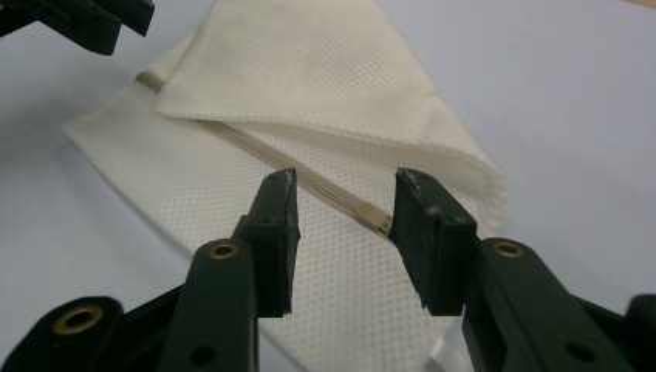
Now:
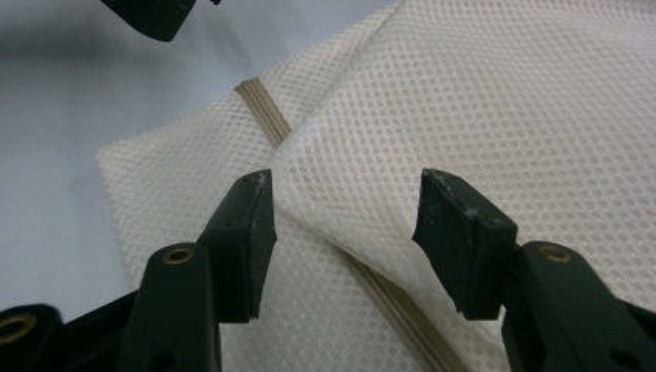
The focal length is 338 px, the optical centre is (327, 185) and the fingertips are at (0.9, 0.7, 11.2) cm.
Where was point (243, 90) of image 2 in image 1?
[141, 78]
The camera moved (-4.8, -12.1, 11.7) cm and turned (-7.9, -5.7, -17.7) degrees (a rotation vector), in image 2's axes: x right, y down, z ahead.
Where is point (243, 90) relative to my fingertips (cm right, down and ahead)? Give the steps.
Same point in image 1: (141, 78)
Lens distortion: small
Corrected for the turn = (141, 78) rotated by (7.9, 5.7, 17.7) degrees = (220, -18)
Shift in y = -18 - 90 = -108 px
Pixels from centre = -18 - 185 = -203 px
Depth = (focal length · move down - pixels from centre · move ahead) / shift = (338 · (-12.1) - (-203) · 11.7) / (-108) = (-4089.8 - (-2375.1)) / (-108) = -1714.7 / (-108) = 15.9 cm
Right of the camera = (x - centre x) · depth / focal length = (243 - 327) · 15.9 / 338 = -4.0 cm
Down from the camera = (y - centre y) · depth / focal length = (90 - 185) · 15.9 / 338 = -4.5 cm
From the fingertips = (right, down, depth) - fingertips = (-4.0, -4.5, 15.9) - (0.9, 0.7, 11.2) = (-4.9, -5.2, 4.7) cm
Would the fingertips close on that exact spot? no
